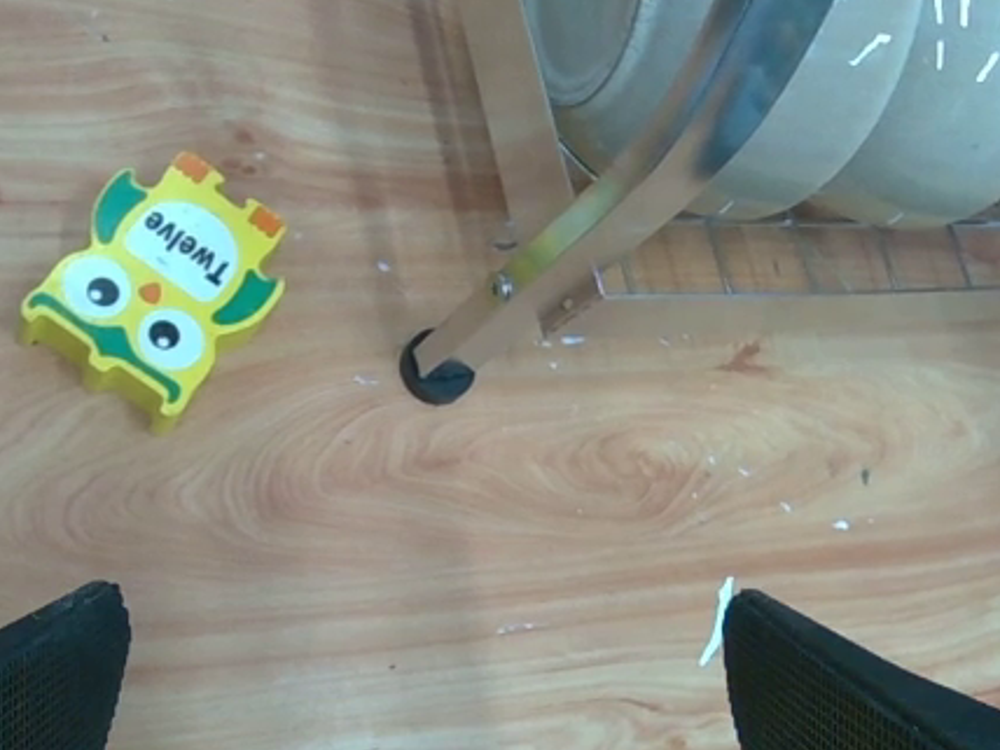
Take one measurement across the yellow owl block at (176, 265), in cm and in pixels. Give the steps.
Physical size ≈ 6.6 cm
Opposite edges: (89, 387), (226, 197)
Apparent size = sqrt((226 - 89)^2 + (387 - 197)^2) = 234 px
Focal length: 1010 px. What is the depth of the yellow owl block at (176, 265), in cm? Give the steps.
Depth = focal length * physical size / apparent size = 1010 * 6.6 / 234 = 28.5 cm
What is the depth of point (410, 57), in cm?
34.5
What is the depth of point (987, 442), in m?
0.416
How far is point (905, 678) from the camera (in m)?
0.107
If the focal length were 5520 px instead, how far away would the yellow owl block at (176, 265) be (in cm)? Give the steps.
Depth = focal length * physical size / apparent size = 5520 * 6.6 / 234 = 155.7 cm
